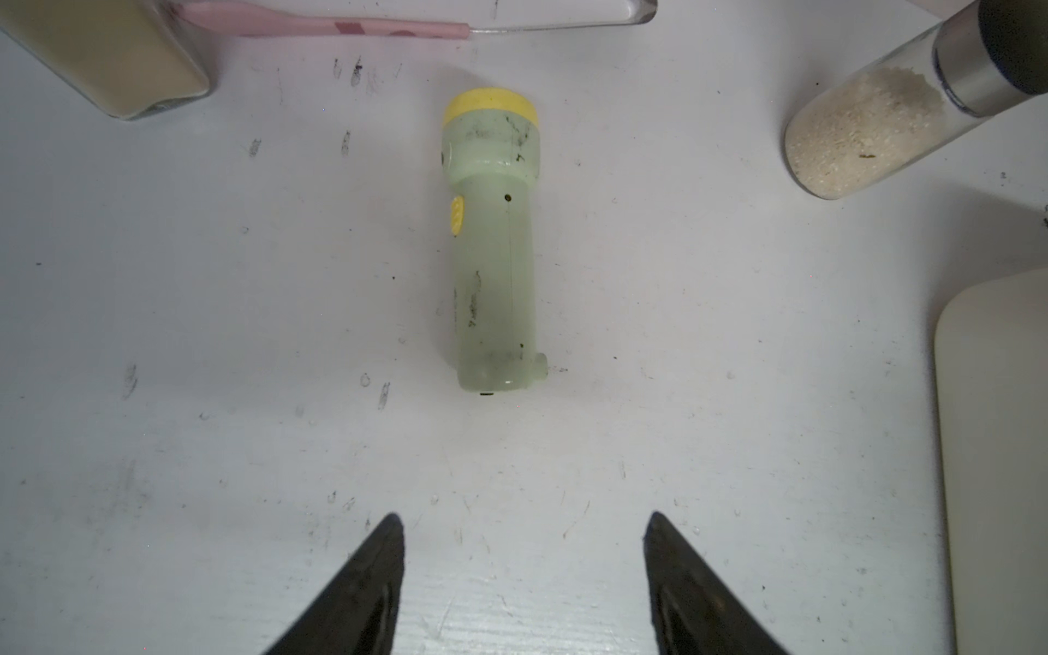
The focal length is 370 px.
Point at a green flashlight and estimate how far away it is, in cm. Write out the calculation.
Location: (489, 151)
Opposite edges: (488, 88), (498, 391)
Size in pixels = √((498 − 488)² + (391 − 88)²) = 303 px
Real size ≈ 11.9 cm
Depth = focal length × real size ÷ size in pixels = 370 × 11.9 ÷ 303 = 14.5 cm
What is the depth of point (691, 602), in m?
0.069
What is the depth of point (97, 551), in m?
0.141
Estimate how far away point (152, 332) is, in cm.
15.4
